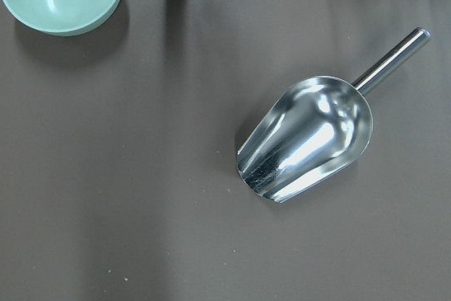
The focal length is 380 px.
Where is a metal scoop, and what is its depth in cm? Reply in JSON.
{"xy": [314, 132], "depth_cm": 40.4}
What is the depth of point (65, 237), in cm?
41.0
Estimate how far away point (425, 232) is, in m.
0.410
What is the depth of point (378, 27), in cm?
45.3
